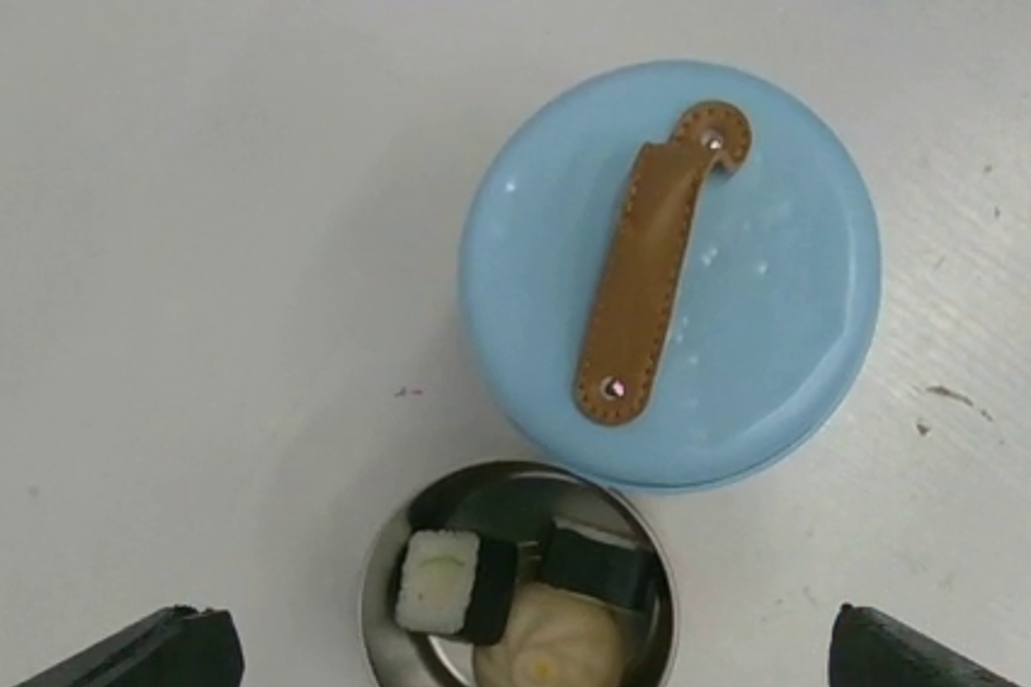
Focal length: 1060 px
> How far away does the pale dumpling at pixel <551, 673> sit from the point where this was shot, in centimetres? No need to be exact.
Roughly 39 centimetres.
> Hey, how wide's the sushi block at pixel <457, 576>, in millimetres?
My estimate is 43 millimetres.
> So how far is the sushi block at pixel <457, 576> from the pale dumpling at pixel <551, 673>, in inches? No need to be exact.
Best guess: 2 inches.
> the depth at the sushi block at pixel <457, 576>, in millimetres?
395 millimetres from the camera.
